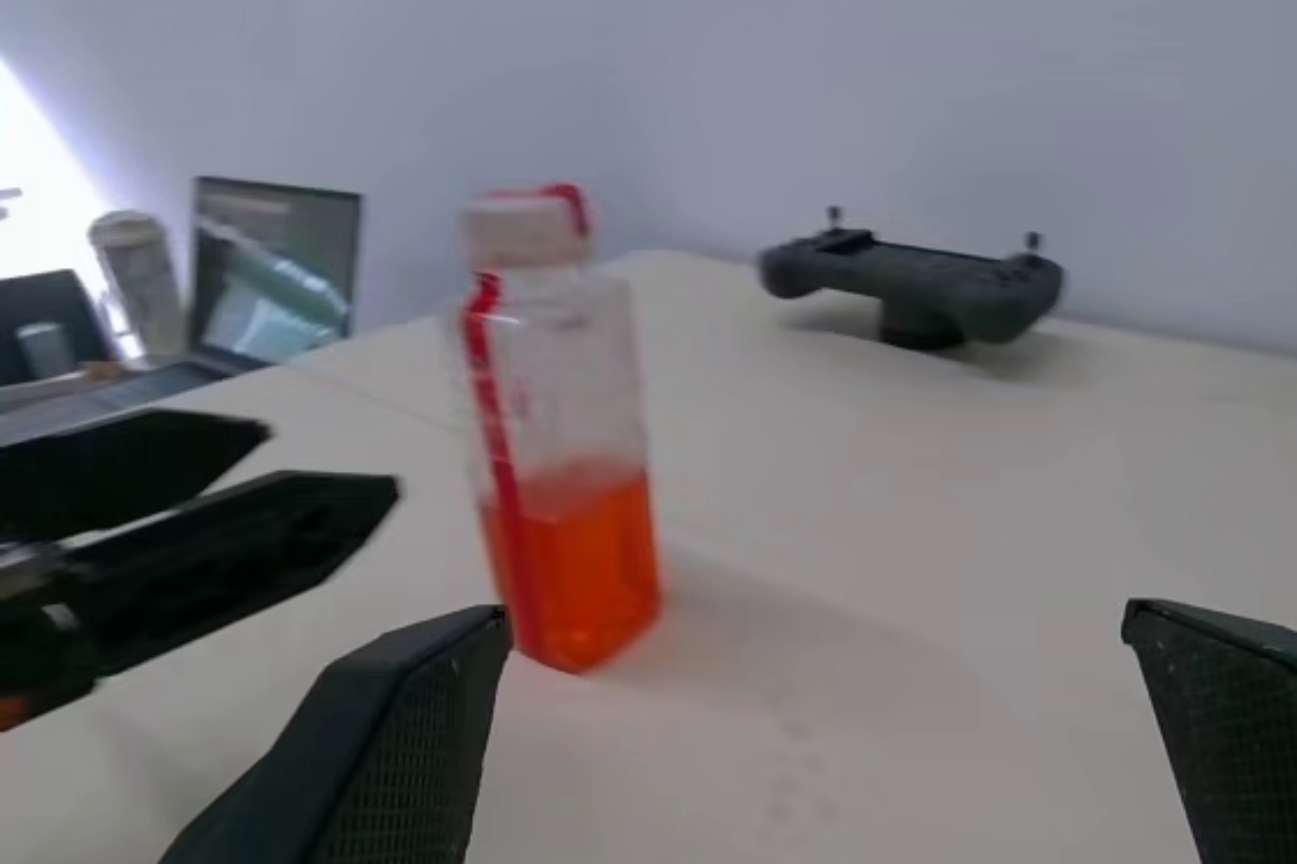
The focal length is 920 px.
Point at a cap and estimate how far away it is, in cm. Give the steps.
Position in the image: (513, 228)
Edges: (464, 236), (586, 221)
Apparent size = √((586 − 464)² + (236 − 221)²) = 123 px
Actual size ≈ 3.9 cm
Depth = focal length × actual size ÷ apparent size = 920 × 3.9 ÷ 123 = 29.2 cm
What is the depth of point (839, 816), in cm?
26.5
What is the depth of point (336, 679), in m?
0.075
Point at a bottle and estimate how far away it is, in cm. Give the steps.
Position in the image: (543, 320)
Edges: (531, 193), (582, 670)
Apparent size = √((582 − 531)² + (670 − 193)²) = 480 px
Actual size ≈ 16.2 cm
Depth = focal length × actual size ÷ apparent size = 920 × 16.2 ÷ 480 = 31.1 cm
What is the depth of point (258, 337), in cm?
104.3
